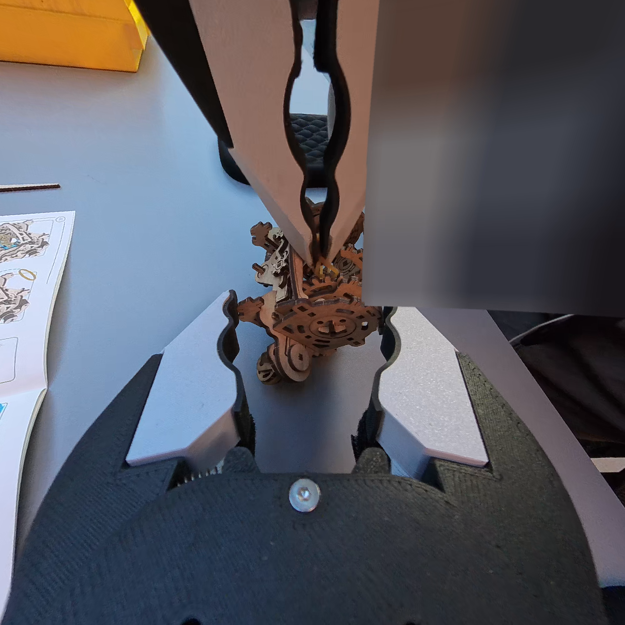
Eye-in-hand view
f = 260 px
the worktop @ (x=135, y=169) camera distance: 256 mm
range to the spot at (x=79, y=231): 206 mm
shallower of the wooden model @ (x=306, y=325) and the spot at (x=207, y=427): the spot at (x=207, y=427)
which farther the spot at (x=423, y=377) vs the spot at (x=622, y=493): the spot at (x=622, y=493)
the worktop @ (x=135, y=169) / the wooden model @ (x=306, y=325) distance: 255 mm
